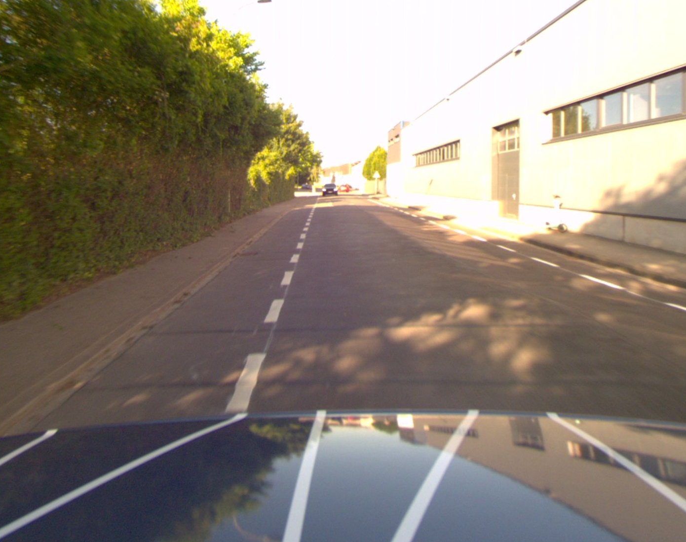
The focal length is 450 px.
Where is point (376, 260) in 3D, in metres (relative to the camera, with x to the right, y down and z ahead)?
(0.63, -0.24, 9.04)

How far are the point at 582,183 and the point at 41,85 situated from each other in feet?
47.0

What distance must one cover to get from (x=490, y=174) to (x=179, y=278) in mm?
17520

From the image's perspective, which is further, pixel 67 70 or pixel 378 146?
pixel 378 146

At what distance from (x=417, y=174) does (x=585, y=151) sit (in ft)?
82.5

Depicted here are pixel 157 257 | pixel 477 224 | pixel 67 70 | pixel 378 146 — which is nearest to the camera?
pixel 67 70

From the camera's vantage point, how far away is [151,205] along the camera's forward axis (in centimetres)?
929

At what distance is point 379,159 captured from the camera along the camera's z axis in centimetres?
7006

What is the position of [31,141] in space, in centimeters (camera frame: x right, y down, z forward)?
(-394, -161, 529)

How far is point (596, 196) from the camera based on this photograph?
13386 mm

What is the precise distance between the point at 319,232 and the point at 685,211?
9.56 meters

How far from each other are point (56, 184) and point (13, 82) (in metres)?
1.93

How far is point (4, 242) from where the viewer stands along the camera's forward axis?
5058mm

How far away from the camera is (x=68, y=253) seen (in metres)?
6.52

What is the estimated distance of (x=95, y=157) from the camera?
248 inches

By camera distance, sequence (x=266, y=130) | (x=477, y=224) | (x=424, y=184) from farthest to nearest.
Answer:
1. (x=424, y=184)
2. (x=477, y=224)
3. (x=266, y=130)

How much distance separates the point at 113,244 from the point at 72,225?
190 centimetres

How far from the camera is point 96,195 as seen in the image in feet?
21.8

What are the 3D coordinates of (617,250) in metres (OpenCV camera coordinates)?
(6.55, -0.56, 11.22)

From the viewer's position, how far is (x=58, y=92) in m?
5.00

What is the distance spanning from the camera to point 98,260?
7.40 meters

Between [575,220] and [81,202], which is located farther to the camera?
[575,220]
